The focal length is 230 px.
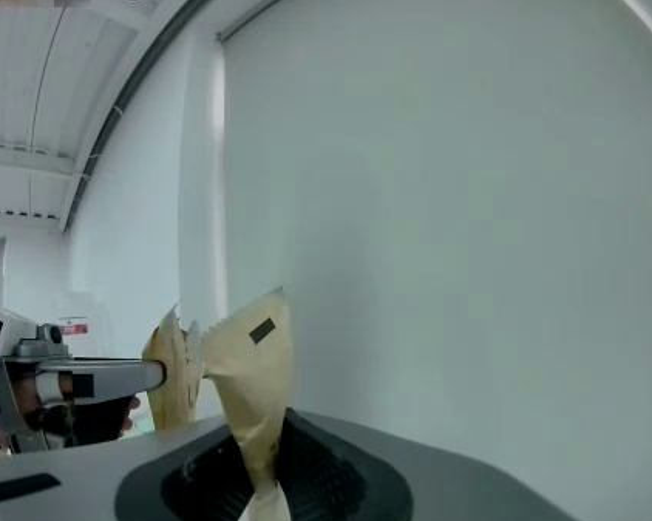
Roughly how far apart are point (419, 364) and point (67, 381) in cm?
52.3

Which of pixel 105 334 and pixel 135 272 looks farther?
pixel 105 334

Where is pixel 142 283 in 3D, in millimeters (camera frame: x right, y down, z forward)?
(-659, 69, 681)

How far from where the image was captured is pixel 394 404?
0.439 metres

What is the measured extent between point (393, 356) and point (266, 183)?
0.565 meters

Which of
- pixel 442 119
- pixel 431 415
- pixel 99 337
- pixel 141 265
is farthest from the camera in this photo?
pixel 99 337

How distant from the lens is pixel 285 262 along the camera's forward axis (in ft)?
1.976

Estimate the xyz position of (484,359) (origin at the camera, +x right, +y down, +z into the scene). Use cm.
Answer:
(30.3, 17.1, 38.9)

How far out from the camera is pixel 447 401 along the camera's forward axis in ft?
1.312

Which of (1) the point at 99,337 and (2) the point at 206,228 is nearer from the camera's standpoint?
(2) the point at 206,228

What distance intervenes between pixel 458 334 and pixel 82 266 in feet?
8.550

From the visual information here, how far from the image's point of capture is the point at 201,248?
0.660m

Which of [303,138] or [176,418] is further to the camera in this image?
[303,138]

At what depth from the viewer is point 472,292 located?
0.419 m

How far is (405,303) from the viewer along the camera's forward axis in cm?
46.6

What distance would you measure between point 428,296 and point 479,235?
0.489 ft

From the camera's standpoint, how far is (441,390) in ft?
1.343

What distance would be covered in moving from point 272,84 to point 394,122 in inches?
18.99

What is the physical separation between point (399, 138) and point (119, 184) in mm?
1369

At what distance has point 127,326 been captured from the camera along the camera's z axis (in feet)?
2.424

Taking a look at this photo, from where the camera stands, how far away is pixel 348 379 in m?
0.488

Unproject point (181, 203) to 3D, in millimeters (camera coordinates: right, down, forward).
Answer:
(-426, -187, 617)

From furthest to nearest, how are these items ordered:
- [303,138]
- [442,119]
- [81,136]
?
1. [81,136]
2. [303,138]
3. [442,119]
